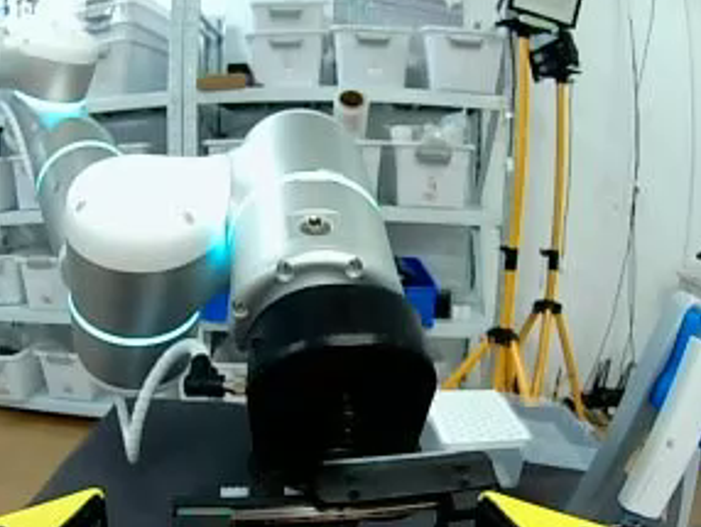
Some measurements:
point (317, 13) to point (464, 253) dist (m) = 1.24
lens-to-point (143, 82) distance (m) = 1.85
point (62, 37) to point (143, 82) dist (m) = 1.49
true distance point (547, 180) to point (182, 67) (m) = 1.63
point (317, 13) depth value (m) = 1.79
depth at point (547, 180) (m) = 2.26
farther-by point (464, 253) vs point (62, 37) (m) = 1.86
